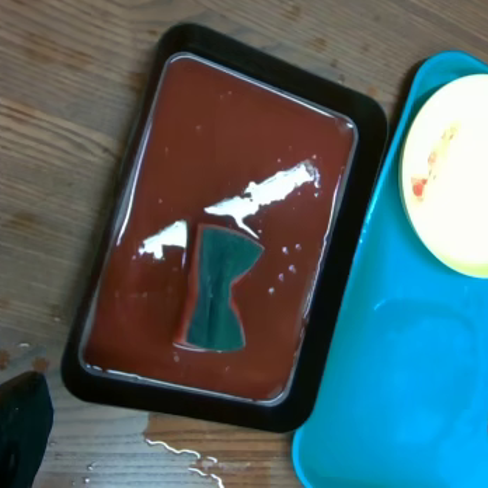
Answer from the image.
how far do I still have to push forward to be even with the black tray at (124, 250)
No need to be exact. The black tray at (124, 250) is 23 cm ahead.
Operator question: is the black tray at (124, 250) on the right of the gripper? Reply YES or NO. NO
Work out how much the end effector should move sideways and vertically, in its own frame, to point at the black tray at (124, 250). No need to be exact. It's 11 cm to the left and 9 cm down.
